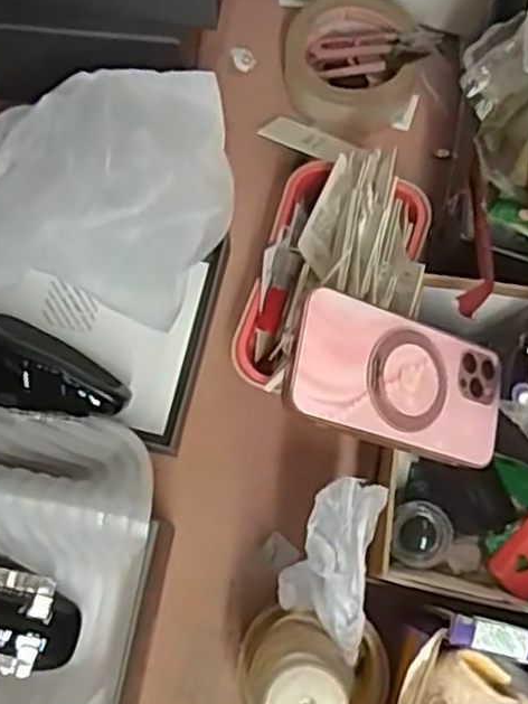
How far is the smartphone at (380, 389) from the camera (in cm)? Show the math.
Edges: (296, 345), (498, 420)
True span parallel to the image plane ≈ 12.3 cm
Span in the image = √((498 − 296)² + (420 − 345)²) = 215 px
Focal length ≈ 820 px
Distance = focal length × true span ÷ span in the image = 820 × 12.3 ÷ 215 = 46.9 cm
